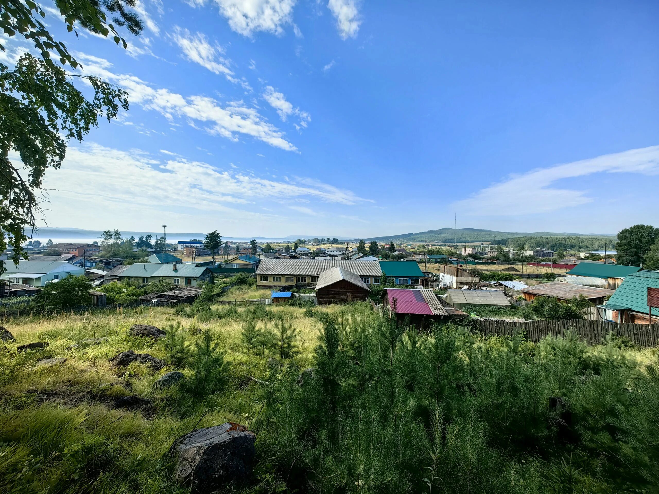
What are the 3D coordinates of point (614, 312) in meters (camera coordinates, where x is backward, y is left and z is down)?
(-16.89, -19.21, 4.46)

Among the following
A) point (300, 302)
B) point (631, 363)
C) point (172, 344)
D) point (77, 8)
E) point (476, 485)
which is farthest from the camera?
point (300, 302)

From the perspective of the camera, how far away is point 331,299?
29359 millimetres

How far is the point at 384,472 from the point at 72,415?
3868mm

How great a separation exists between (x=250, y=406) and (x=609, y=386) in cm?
546

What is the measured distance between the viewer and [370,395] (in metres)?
3.15

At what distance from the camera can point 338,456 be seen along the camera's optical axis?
2459 millimetres

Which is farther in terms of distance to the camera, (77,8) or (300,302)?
(300,302)

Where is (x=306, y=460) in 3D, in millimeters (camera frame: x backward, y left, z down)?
(-2586, 235, 2209)

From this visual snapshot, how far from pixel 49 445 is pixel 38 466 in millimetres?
462

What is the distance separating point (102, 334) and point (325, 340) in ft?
30.3

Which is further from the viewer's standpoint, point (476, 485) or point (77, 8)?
point (77, 8)

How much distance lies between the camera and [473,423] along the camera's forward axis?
234cm

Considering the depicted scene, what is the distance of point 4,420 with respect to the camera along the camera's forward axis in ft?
9.16

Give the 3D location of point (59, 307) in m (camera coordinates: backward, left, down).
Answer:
(-15.91, 17.20, 3.84)

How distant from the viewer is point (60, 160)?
4211mm

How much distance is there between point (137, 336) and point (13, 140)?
683cm

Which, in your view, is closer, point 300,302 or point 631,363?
point 631,363

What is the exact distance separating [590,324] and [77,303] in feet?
100.0

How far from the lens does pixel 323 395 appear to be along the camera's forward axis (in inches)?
143

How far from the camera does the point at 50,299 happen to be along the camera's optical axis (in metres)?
16.8

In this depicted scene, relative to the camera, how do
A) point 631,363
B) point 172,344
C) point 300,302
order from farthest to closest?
point 300,302 > point 172,344 > point 631,363

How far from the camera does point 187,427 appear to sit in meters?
3.63
